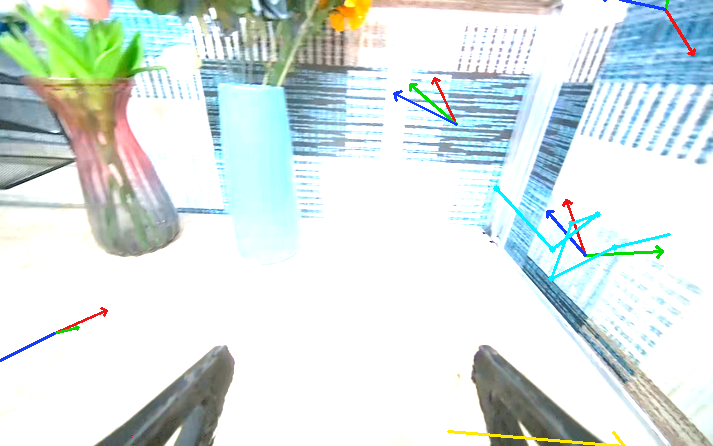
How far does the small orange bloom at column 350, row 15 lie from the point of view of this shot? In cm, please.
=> The camera's distance to the small orange bloom at column 350, row 15 comes out to 31.8 cm.
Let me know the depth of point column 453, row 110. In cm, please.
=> Point column 453, row 110 lies at roughly 44.3 cm from the camera.
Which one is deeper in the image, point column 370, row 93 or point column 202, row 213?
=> For point column 202, row 213 versus point column 370, row 93, the deeper object is point column 202, row 213.
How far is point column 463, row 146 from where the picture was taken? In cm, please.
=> The estimated depth of point column 463, row 146 from the camera is 46.9 cm.
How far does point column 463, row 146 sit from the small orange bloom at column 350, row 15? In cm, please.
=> Taking depth into account, the small orange bloom at column 350, row 15 and point column 463, row 146 are 28.3 cm apart.
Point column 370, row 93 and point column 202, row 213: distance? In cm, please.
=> The segment joining point column 370, row 93 and point column 202, row 213 has a length of 41.1 cm.
